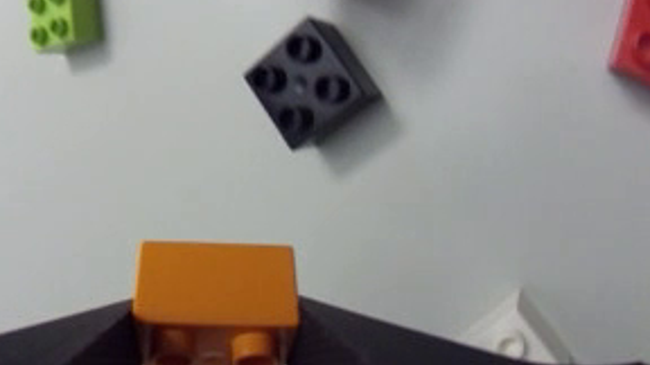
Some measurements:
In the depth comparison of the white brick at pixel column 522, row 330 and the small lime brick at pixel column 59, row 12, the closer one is the white brick.
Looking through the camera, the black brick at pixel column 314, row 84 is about 15.6 cm away.
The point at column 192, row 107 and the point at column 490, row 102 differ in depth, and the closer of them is the point at column 490, row 102.
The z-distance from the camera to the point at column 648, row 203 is 13.9 cm.
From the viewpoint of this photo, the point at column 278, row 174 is 19.0 cm away.
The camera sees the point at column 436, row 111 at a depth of 16.3 cm.
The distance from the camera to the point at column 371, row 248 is 18.0 cm.
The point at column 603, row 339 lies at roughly 15.0 cm from the camera.
